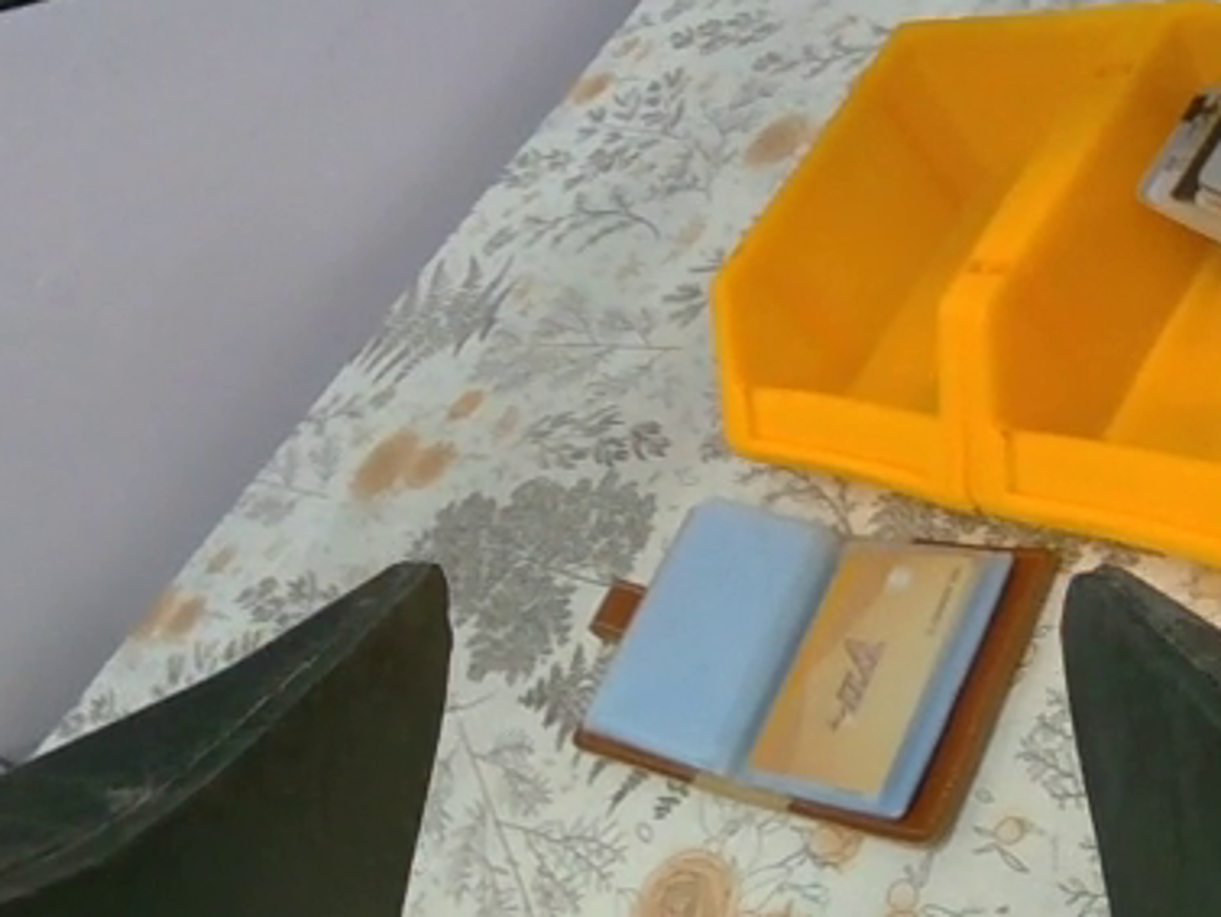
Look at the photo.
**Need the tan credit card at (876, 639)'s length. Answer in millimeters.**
87 millimeters

